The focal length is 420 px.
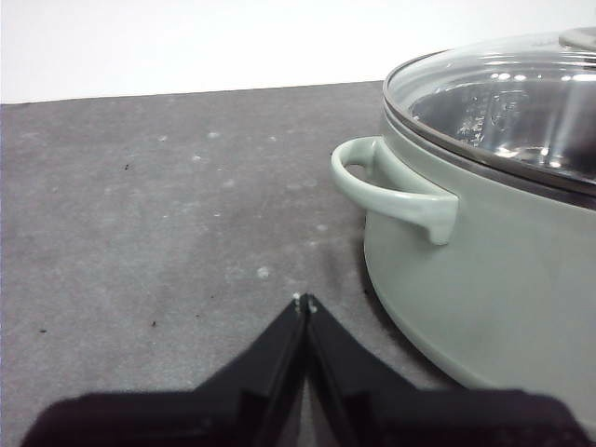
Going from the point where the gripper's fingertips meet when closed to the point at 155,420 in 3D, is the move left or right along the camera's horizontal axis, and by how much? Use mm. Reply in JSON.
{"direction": "left", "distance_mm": 18}

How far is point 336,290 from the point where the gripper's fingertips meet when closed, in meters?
0.178

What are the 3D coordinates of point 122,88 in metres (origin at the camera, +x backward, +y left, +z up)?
(-0.712, 0.306, 0.228)

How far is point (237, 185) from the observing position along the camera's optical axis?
444 mm

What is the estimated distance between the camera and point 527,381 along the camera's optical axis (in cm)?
18.6

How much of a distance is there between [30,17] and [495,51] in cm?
67.6

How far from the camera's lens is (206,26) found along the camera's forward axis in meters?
0.678

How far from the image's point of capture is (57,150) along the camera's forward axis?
0.534 meters

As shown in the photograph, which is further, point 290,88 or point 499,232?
point 290,88

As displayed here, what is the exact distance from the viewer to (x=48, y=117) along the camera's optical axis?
0.636 m

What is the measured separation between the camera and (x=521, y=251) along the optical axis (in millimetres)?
167

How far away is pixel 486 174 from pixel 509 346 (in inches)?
3.09

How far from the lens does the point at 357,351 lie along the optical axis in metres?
0.094

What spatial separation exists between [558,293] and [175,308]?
0.234 metres

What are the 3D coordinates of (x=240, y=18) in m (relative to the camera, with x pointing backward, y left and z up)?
(-0.677, 0.102, 0.329)

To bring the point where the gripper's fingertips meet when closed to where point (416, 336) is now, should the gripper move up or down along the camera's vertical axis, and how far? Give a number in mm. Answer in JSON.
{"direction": "down", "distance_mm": 35}

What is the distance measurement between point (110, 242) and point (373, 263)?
0.233 meters

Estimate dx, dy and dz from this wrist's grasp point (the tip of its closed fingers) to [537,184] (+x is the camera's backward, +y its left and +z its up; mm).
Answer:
(-19, -83, 41)

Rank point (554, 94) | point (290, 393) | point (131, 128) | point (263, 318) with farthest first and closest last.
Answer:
point (131, 128), point (554, 94), point (263, 318), point (290, 393)

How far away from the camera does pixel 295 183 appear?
1.457ft

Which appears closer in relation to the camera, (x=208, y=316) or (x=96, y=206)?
(x=208, y=316)

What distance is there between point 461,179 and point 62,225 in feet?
1.175

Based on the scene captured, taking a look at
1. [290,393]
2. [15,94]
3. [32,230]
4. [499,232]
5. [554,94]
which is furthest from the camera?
[15,94]

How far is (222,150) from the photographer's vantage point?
0.522m

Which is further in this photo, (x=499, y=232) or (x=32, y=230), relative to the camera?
(x=32, y=230)

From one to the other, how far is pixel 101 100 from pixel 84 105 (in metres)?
0.030

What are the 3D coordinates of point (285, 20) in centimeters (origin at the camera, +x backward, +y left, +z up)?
(-68.7, 3.2, 32.9)
